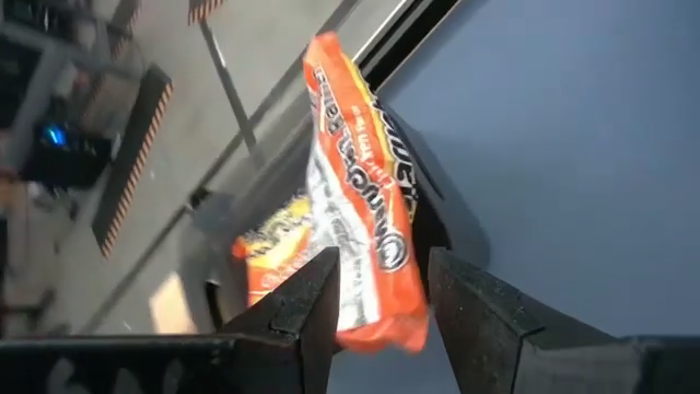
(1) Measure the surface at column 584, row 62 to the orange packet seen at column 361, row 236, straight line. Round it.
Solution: Roughly 0.16 metres in a straight line.
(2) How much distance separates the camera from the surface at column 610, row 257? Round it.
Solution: Roughly 0.18 metres from the viewpoint.
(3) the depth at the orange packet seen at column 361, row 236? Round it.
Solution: I'd say 0.14 metres.
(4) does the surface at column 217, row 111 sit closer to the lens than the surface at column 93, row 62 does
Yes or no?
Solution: Yes
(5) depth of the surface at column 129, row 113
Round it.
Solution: Depth: 2.52 metres.
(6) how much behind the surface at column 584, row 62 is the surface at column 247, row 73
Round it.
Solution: Approximately 1.54 metres.
